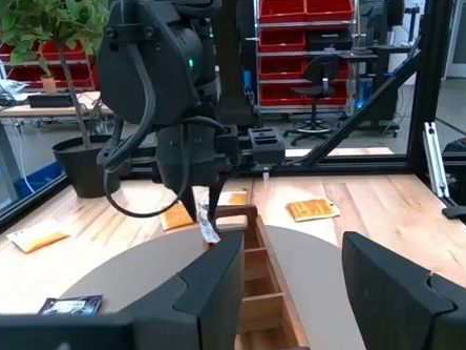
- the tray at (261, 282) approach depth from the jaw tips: 23.3 cm
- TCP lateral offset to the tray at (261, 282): 1.4 cm to the left
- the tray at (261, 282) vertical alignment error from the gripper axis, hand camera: 17.6 cm down
